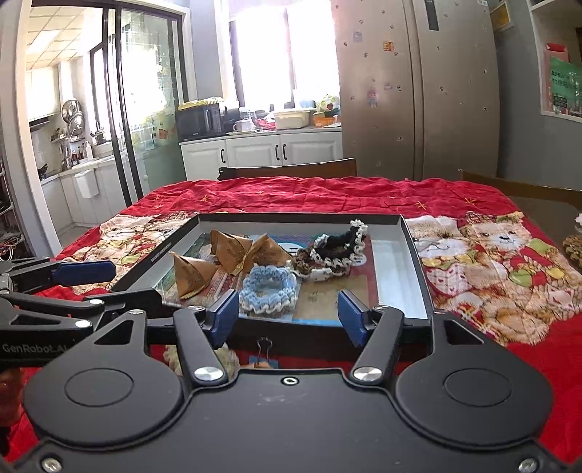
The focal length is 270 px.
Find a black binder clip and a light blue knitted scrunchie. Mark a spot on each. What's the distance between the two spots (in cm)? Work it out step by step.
Black binder clip: pixel (264, 346), depth ≈ 20.8 cm
Light blue knitted scrunchie: pixel (269, 291), depth ≈ 27.0 cm
Offset across the image ≈ 3.3 cm
Depth offset = 27.0 − 20.8 = 6.2 cm
Total distance = √(offset across the image² + depth offset²) = √(3.3² + 6.2²) = 7.0 cm
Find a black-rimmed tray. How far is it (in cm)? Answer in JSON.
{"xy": [408, 242], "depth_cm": 30.6}
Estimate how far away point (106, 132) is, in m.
2.849
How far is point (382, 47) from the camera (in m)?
1.106
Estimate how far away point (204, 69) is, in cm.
214.0
